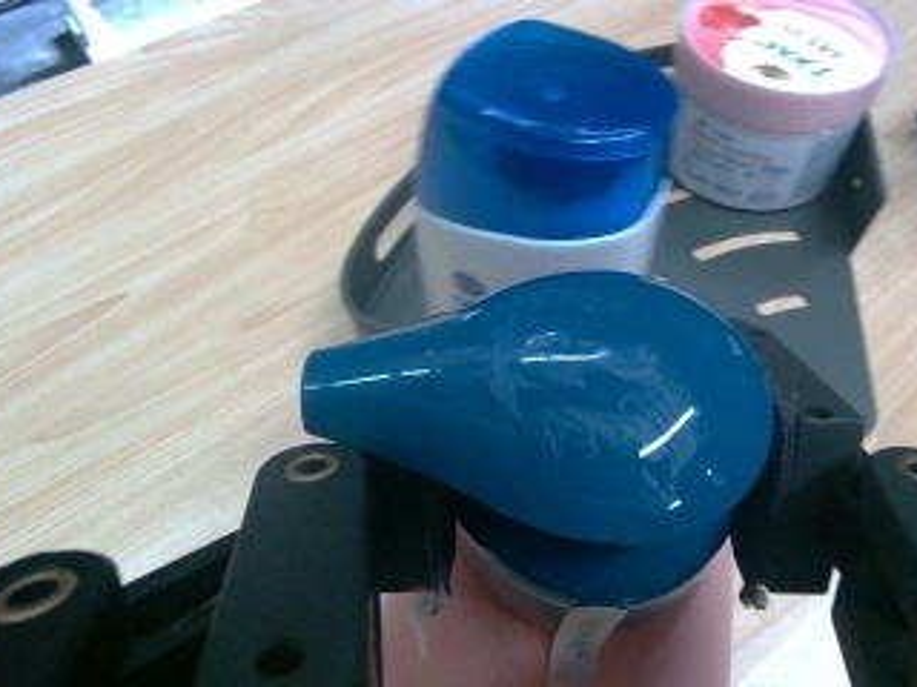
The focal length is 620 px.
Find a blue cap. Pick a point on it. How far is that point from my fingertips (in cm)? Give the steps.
Where the fingertips would meet: at (577, 385), depth ≈ 11.4 cm
Blue cap: at (543, 153), depth ≈ 10.5 cm
Forward = object depth - fingertip depth = 10.5 - 11.4 = -0.9 cm
Right of the fingertips ≈ -0.6 cm
Down from the fingertips ≈ -4.0 cm
Total distance = sqrt(forward^2 + right^2 + down^2) = sqrt((-0.9)^2 + (-0.6)^2 + (-4.0)^2) = 4.1 cm
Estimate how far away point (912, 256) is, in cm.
30.4
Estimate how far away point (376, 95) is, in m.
0.37
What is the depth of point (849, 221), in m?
0.30
